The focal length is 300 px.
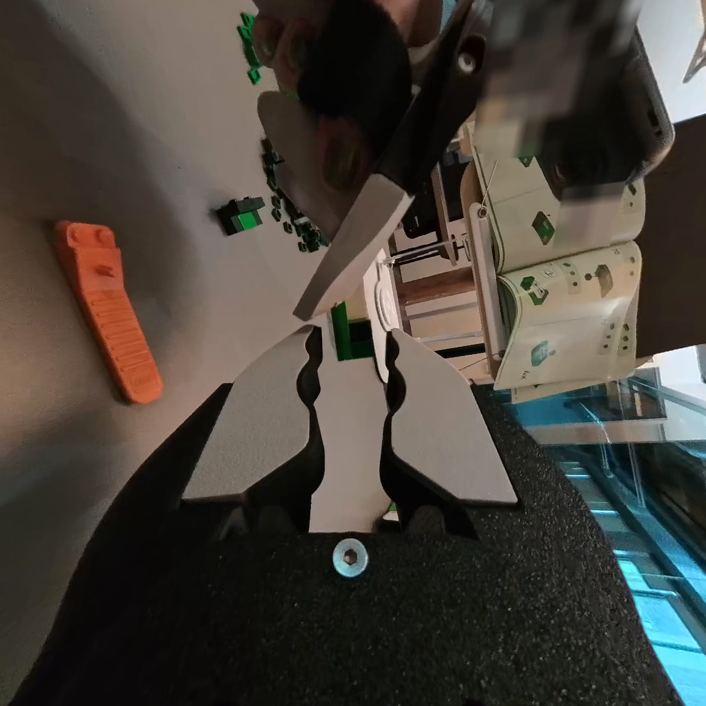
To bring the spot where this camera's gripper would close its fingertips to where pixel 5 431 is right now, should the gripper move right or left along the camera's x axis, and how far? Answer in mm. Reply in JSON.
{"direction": "left", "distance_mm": 108}

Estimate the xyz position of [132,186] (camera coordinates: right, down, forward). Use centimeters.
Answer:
(-10.5, -7.9, 14.1)

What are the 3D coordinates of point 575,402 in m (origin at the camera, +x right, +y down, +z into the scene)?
(2.652, 0.586, 3.534)

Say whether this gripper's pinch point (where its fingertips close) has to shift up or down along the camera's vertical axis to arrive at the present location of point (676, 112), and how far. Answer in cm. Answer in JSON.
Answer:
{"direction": "up", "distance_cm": 220.8}

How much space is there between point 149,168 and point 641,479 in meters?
6.276

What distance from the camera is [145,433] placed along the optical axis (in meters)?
0.129

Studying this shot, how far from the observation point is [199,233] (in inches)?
6.81

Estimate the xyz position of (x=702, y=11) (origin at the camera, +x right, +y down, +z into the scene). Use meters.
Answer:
(3.087, -3.022, 2.619)

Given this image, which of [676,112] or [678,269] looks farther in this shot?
[676,112]

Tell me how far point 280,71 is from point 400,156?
2.53 inches

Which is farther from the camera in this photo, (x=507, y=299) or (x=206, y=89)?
(x=507, y=299)

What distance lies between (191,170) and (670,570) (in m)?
6.279

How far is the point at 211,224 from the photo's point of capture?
0.182m

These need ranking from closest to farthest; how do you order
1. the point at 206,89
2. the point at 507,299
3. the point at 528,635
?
the point at 528,635 → the point at 206,89 → the point at 507,299

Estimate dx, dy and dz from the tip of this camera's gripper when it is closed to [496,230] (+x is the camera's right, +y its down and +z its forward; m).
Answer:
(0.178, -0.142, 0.224)

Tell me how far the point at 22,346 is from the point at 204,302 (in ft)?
0.260

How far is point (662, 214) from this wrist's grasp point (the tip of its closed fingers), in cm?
47.5

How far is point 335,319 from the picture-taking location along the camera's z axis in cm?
12.4

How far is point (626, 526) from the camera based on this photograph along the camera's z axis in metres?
4.503

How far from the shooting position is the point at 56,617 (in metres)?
0.095

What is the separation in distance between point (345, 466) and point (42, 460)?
0.227 metres

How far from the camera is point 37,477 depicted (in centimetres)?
9.7

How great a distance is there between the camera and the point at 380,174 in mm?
92

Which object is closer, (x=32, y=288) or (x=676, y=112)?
(x=32, y=288)

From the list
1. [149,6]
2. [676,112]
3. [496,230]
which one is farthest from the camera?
[676,112]

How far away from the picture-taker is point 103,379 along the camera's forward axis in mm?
118

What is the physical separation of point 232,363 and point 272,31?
150mm
